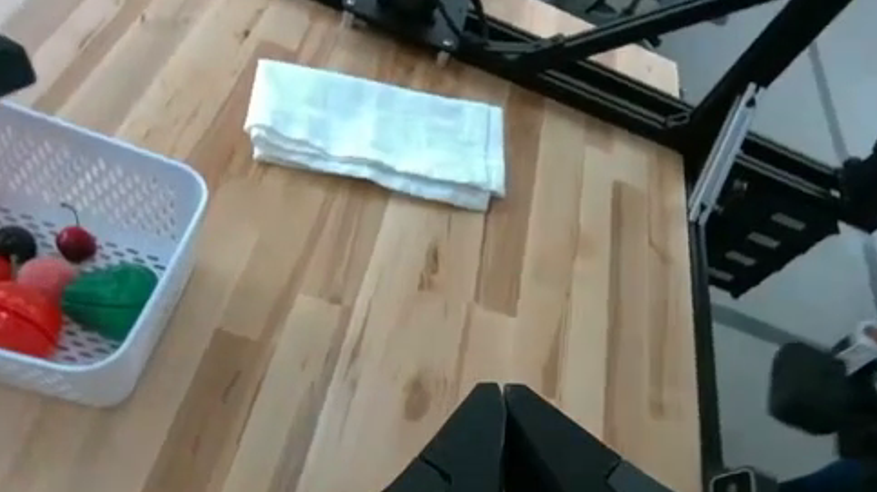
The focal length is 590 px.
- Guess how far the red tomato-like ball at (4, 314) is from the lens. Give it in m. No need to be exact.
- It's about 0.32m away.
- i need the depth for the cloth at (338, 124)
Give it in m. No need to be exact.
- It's about 0.53m away.
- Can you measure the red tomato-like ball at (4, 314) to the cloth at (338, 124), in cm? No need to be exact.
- Around 30cm, point to point.
